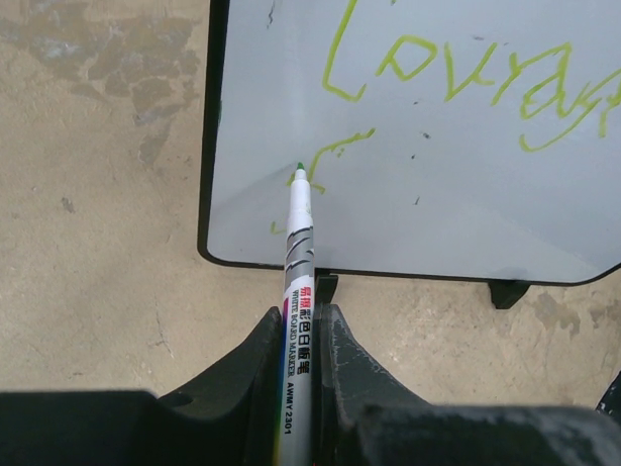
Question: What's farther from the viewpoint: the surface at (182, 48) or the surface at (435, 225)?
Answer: The surface at (182, 48)

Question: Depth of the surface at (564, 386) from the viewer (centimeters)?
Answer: Approximately 33.5 centimetres

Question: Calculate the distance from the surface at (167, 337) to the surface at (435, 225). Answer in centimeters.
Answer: Approximately 17.6 centimetres

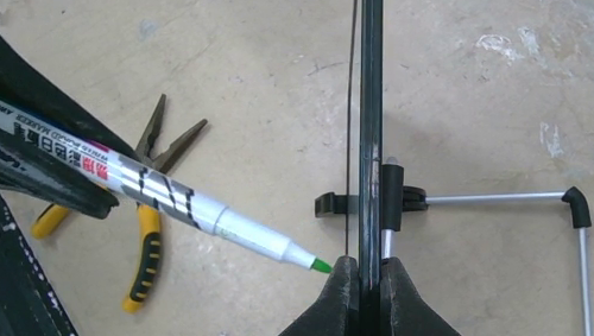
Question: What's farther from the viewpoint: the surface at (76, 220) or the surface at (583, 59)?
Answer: The surface at (76, 220)

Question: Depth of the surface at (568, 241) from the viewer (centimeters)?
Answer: Approximately 29.8 centimetres

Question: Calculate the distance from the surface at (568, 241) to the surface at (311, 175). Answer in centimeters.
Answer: Approximately 17.7 centimetres

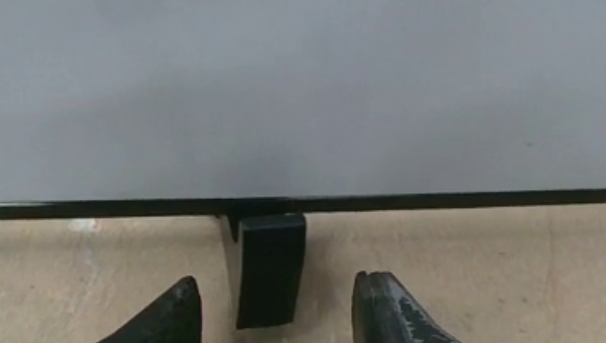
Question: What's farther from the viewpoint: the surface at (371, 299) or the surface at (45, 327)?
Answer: The surface at (45, 327)

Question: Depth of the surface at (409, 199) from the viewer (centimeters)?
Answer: Approximately 14.9 centimetres

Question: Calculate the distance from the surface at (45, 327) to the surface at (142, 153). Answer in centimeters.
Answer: Approximately 5.4 centimetres

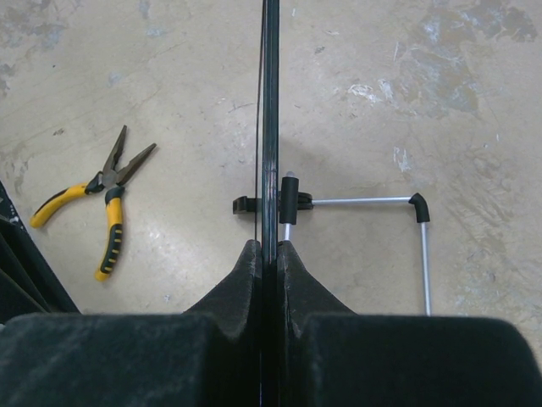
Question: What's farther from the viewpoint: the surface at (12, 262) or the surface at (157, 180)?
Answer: The surface at (157, 180)

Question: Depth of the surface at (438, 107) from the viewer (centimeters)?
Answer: Approximately 33.7 centimetres

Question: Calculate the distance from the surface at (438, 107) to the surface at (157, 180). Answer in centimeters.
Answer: Approximately 28.4 centimetres

